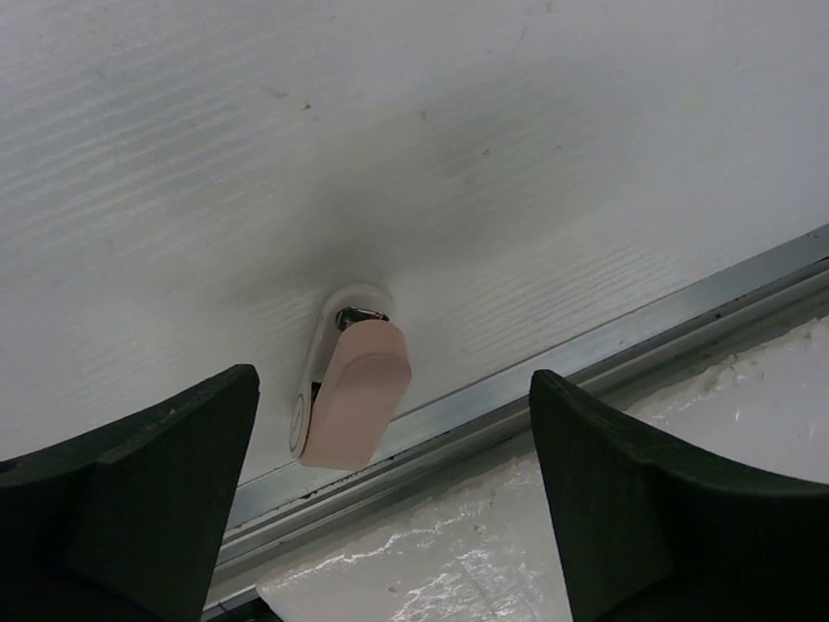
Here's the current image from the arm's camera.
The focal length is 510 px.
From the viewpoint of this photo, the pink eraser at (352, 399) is 15.2 cm away.
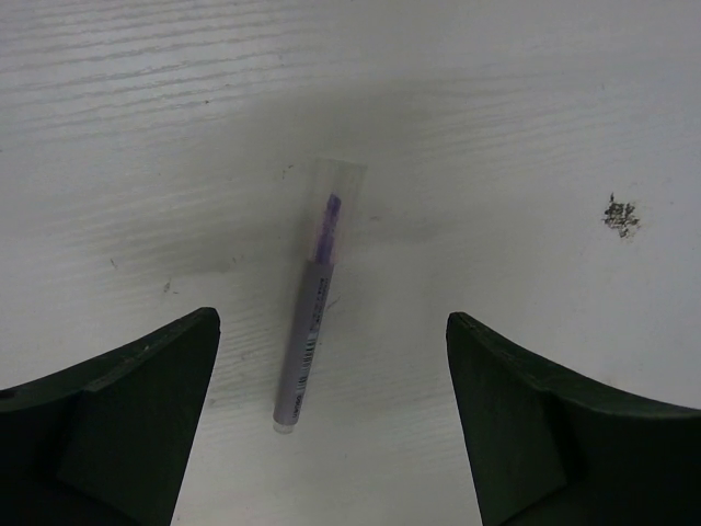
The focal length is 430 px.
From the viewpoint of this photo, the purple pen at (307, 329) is 17.5 cm away.
